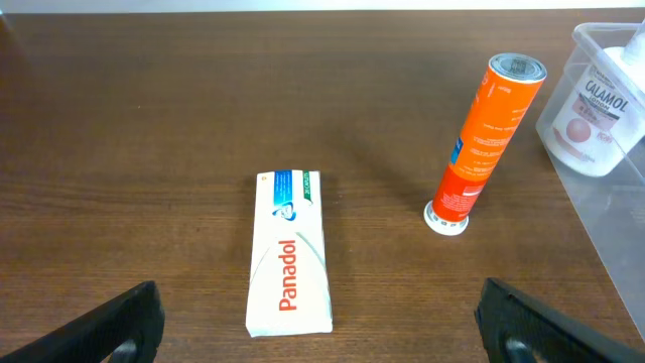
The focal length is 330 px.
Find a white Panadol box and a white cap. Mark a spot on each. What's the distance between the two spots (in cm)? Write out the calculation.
White Panadol box: pixel (289, 300), depth ≈ 19.9 cm
White cap: pixel (448, 228), depth ≈ 25.8 cm
Gap in the image plane ≈ 12.5 cm
Depth gap = 25.8 − 19.9 = 5.9 cm
Distance = √(gap in the image plane² + depth gap²) = √(12.5² + 5.9²) = 13.8 cm
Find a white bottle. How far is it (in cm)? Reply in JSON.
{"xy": [595, 132], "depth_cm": 26.6}
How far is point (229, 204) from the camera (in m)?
0.283
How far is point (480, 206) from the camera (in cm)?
27.9
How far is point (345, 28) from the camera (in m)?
0.508
